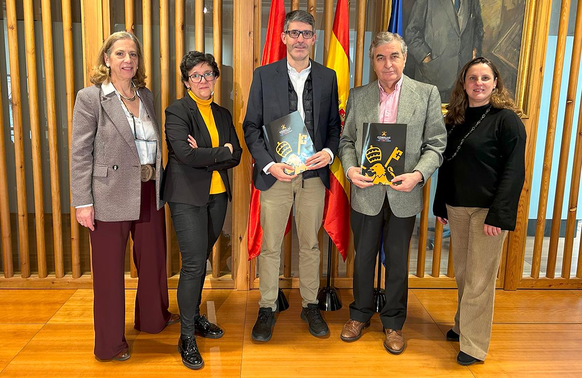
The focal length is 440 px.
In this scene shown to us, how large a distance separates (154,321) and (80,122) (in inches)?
52.4

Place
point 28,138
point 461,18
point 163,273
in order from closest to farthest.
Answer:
point 163,273 < point 461,18 < point 28,138

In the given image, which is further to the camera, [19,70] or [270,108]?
[19,70]

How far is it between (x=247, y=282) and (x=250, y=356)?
996mm

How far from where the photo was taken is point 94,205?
7.75 ft

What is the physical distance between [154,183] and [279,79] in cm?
97

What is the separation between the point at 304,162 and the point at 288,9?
1750 mm

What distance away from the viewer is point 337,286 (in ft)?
12.0

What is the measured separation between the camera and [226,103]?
3516mm

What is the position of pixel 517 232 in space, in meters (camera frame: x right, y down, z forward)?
(1.84, 0.36, 3.58)

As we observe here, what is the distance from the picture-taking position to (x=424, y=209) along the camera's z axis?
3.58 meters

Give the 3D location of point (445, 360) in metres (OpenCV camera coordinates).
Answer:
(0.92, 1.02, 2.62)

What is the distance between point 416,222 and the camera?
4.24 m

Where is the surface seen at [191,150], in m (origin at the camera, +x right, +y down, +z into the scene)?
(-0.53, -0.20, 2.34)

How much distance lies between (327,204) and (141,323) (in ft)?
4.78

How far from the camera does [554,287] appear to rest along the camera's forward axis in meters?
3.75

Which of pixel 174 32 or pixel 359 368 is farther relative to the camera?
pixel 174 32

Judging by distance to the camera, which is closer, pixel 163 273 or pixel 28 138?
pixel 163 273

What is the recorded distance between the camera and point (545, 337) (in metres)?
2.93

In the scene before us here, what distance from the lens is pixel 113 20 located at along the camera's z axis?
336 centimetres

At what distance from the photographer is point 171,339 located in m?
2.77

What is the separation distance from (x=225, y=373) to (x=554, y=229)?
2.92m

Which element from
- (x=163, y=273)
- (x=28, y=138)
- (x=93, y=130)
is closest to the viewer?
(x=93, y=130)
